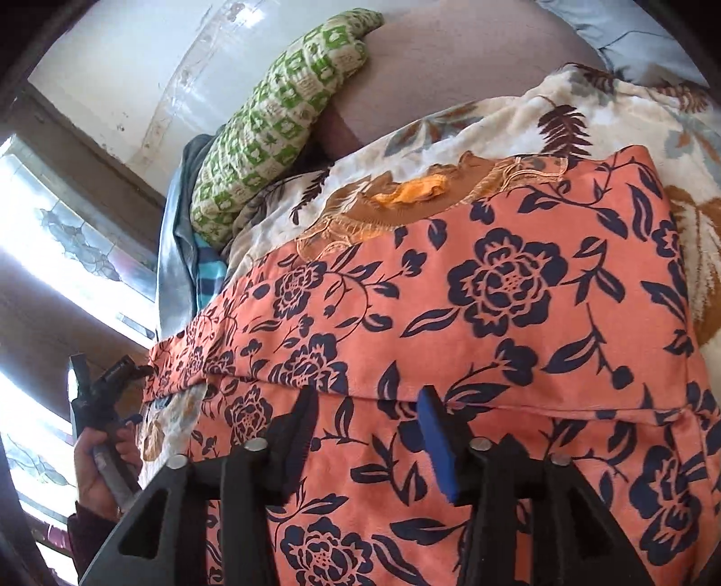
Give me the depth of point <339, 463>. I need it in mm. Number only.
156

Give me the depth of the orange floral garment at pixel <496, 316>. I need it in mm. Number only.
146

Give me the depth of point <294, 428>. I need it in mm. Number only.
87

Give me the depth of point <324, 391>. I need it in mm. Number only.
187

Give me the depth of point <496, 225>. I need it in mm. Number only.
172

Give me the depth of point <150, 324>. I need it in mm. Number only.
863

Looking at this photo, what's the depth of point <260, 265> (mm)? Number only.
359

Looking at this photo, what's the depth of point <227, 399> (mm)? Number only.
260

